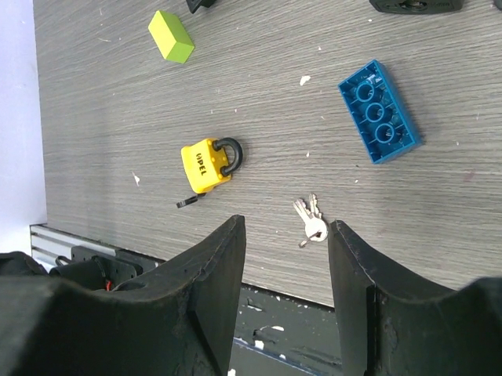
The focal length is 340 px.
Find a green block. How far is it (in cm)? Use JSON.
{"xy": [167, 30], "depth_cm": 34.9}
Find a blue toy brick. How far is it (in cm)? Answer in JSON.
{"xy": [372, 99], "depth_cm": 23.2}
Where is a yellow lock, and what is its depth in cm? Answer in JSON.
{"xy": [209, 168], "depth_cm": 32.5}
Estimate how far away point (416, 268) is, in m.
0.242
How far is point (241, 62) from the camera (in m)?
0.324
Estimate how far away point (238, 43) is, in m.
0.325
